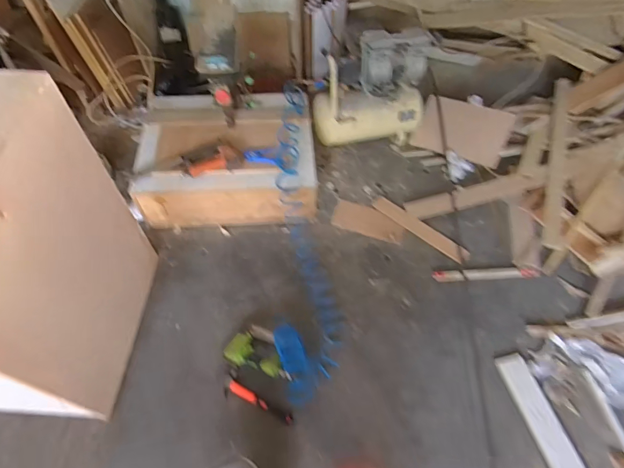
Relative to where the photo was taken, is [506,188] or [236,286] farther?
[506,188]

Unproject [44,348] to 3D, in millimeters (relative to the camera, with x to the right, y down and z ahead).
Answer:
(-667, 285, 989)

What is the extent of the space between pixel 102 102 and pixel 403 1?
1.483 metres

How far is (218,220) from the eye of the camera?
1.591 meters

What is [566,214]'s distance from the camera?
1612 millimetres

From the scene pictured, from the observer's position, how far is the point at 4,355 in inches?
34.02

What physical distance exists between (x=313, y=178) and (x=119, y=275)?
2.489ft

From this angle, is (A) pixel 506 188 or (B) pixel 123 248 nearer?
(B) pixel 123 248

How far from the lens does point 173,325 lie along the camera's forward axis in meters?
1.397

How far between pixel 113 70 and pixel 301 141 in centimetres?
100.0

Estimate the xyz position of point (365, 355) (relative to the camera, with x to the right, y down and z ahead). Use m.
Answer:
(0.185, 0.419, 1.368)

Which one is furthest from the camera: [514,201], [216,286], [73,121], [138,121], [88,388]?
[138,121]

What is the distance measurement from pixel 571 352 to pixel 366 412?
0.741m

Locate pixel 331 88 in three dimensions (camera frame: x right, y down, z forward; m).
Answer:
(0.076, -0.576, 1.571)

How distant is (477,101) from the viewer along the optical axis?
74.32 inches

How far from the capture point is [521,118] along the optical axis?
209.0 centimetres

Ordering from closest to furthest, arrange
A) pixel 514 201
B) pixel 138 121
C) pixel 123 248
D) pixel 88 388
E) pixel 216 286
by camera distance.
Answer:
1. pixel 88 388
2. pixel 123 248
3. pixel 216 286
4. pixel 514 201
5. pixel 138 121

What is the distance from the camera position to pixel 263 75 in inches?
84.87

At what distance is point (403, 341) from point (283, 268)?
0.527 m

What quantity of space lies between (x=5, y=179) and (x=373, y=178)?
1.357 meters

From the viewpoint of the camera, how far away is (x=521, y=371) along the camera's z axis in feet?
4.395

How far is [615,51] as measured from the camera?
74.95 inches

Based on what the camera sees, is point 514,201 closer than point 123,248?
No
